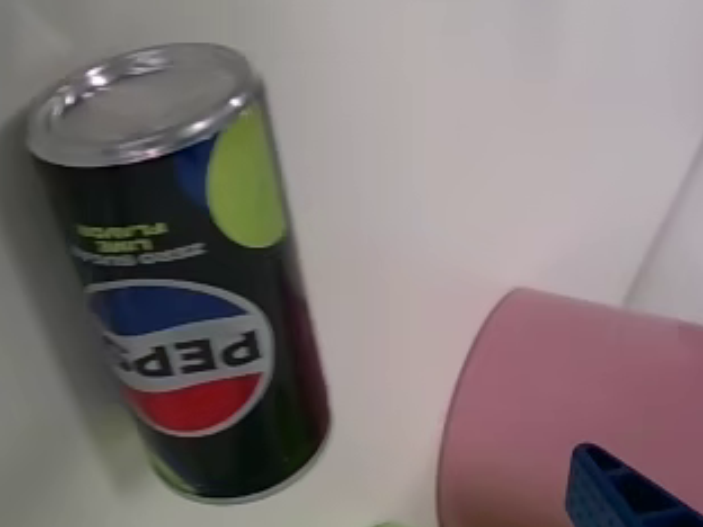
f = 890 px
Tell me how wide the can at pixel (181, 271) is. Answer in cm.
4.8 cm
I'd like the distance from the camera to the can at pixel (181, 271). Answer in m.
0.184 m
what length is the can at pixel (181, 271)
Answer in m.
0.115 m
